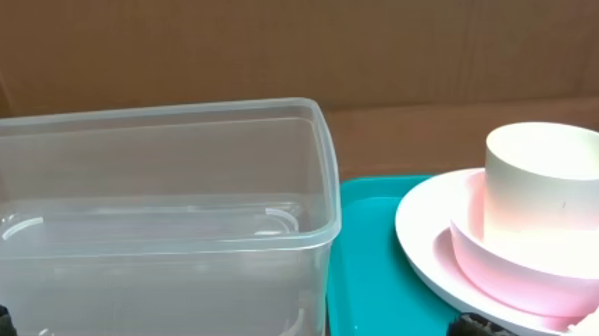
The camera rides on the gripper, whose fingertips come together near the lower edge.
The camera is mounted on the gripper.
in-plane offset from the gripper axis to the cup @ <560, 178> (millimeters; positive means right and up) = (+186, -43)
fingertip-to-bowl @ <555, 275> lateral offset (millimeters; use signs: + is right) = +179
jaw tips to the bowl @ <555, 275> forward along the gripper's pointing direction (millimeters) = 127
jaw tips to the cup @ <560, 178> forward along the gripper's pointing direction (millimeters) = 156
